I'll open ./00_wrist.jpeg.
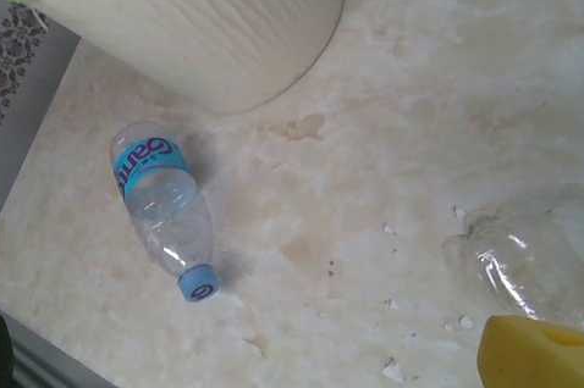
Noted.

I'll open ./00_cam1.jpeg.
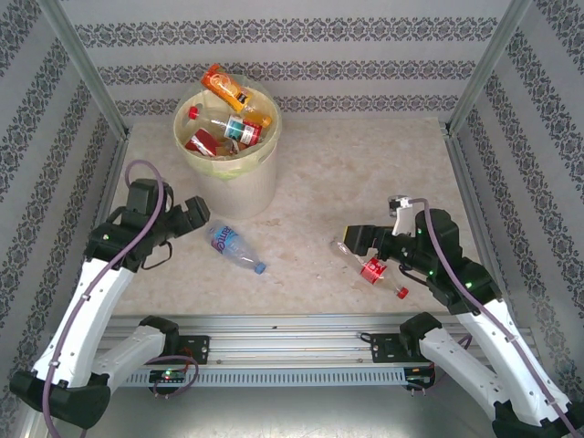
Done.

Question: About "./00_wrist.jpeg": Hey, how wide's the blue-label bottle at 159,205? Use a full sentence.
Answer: The width of the blue-label bottle at 159,205 is 6.8 centimetres.

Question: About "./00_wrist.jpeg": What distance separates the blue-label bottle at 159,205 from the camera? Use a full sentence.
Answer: The blue-label bottle at 159,205 has a depth from the camera of 43.0 centimetres.

